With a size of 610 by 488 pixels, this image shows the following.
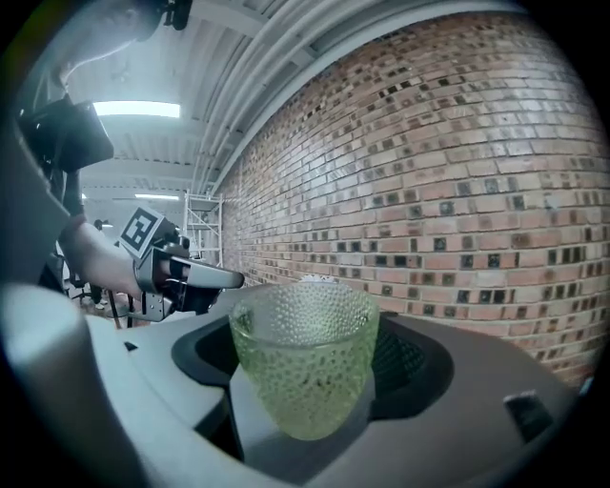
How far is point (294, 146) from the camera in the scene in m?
0.920

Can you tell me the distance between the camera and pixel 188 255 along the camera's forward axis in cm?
21.1

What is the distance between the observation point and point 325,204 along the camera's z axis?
744mm

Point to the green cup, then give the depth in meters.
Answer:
(305,357), 0.046 meters

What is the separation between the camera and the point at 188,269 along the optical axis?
6.33 inches

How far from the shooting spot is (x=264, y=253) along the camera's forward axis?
47.91 inches

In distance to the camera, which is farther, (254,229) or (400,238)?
(254,229)

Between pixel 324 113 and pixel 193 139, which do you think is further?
pixel 193 139

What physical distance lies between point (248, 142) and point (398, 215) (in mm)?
1927

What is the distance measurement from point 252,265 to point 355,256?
1.129 m

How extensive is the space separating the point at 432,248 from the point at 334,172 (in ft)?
1.842

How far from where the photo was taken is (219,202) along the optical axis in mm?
2297

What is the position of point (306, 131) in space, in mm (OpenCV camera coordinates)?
(7, -737, 836)

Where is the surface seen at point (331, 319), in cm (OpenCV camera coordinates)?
(1.8, 5.5, 9.1)

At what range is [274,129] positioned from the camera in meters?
1.125

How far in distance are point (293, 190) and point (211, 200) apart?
2.069 m

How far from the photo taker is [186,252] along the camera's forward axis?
20.6 centimetres

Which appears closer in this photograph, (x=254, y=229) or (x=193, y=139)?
(x=254, y=229)
